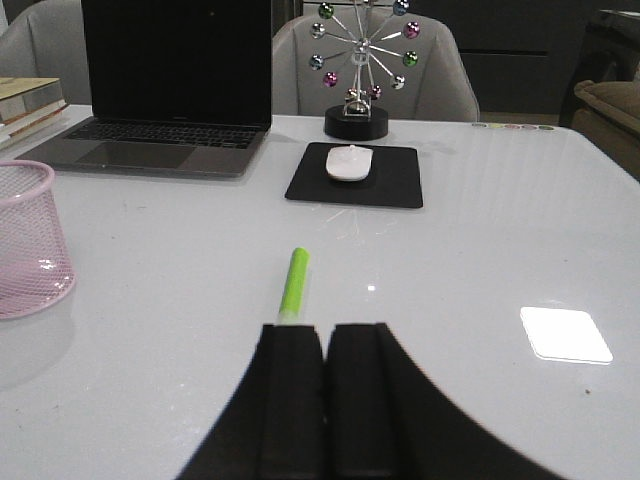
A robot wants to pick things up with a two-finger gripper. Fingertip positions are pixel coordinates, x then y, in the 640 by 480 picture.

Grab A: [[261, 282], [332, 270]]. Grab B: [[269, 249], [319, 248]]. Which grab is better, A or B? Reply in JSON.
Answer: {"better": "A", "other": "misses"}

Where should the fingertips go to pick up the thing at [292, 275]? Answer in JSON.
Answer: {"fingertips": [[274, 285], [316, 288]]}

